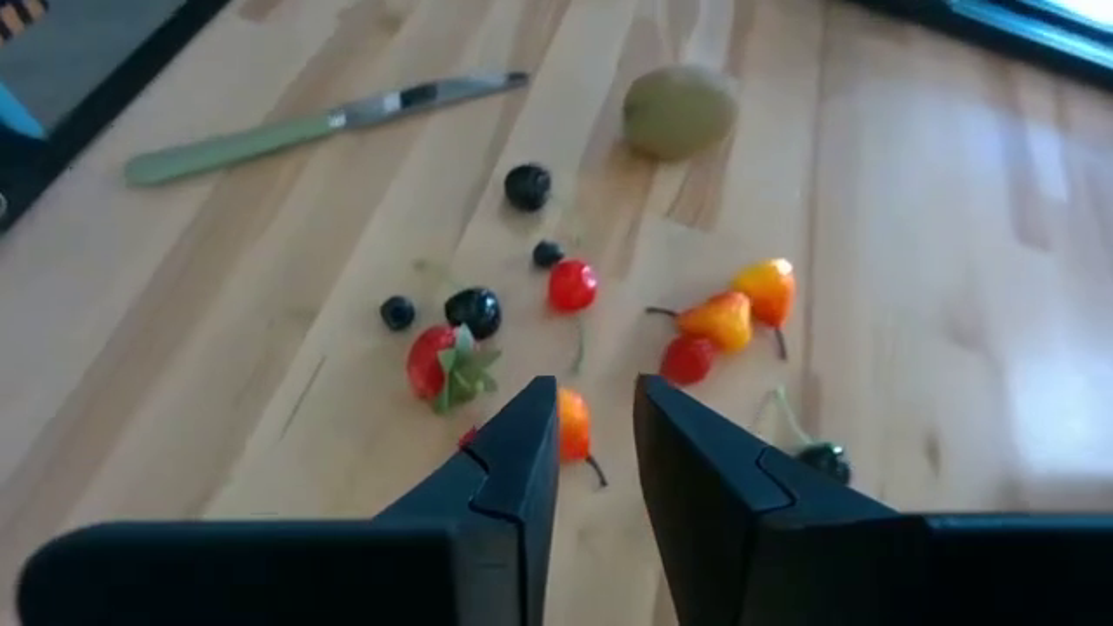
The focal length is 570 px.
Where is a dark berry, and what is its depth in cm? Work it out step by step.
Location: (527, 185)
Opposite edges: (527, 164), (527, 211)
Size in pixels = 211 - 164 = 47 px
True size ≈ 2.4 cm
Depth = focal length × true size / size in pixels = 570 × 2.4 / 47 = 29.1 cm
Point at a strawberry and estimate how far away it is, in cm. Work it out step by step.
Location: (449, 362)
Opposite edges: (436, 325), (468, 400)
Size in pixels = √((468 - 436)² + (400 - 325)²) = 82 px
True size ≈ 3.4 cm
Depth = focal length × true size / size in pixels = 570 × 3.4 / 82 = 23.6 cm
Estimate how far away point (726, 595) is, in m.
0.07
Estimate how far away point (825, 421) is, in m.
0.28
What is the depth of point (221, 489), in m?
0.22
